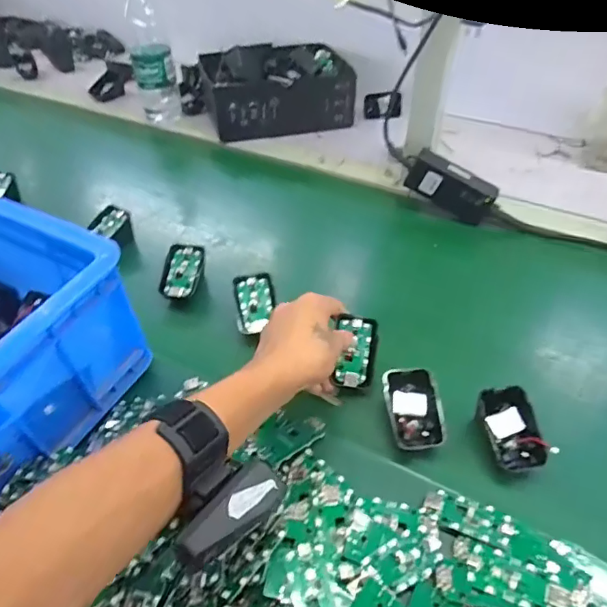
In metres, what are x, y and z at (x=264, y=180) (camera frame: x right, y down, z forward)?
(-0.081, -0.254, 1.041)

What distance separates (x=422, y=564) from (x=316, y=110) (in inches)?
27.70

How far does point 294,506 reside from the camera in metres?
0.382

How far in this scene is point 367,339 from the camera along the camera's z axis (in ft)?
1.603

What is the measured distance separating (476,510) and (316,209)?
0.846 m

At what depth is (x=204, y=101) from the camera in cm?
92.9

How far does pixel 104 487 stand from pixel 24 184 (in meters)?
2.225

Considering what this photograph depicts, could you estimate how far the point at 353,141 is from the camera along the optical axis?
835 mm

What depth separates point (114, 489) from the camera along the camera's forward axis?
9.94 inches

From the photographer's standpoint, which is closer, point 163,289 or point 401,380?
point 401,380

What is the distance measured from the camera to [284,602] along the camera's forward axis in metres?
0.333

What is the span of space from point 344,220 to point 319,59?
1.099 ft

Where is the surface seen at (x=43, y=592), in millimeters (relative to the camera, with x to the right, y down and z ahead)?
(-116, 129, 225)

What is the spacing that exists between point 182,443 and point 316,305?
0.177 meters

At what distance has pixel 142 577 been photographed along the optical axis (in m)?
0.344

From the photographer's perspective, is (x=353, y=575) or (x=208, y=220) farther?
(x=208, y=220)

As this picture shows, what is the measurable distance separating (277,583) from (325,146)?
0.661 meters

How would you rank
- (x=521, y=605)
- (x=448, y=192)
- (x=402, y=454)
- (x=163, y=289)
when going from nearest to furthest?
(x=521, y=605) → (x=402, y=454) → (x=163, y=289) → (x=448, y=192)

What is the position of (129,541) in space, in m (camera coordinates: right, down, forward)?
(-0.092, 0.125, 0.264)

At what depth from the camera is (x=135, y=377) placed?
478 millimetres

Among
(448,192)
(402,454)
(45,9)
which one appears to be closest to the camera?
(402,454)

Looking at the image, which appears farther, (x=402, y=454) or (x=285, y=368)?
(x=402, y=454)

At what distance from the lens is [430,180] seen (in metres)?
0.655
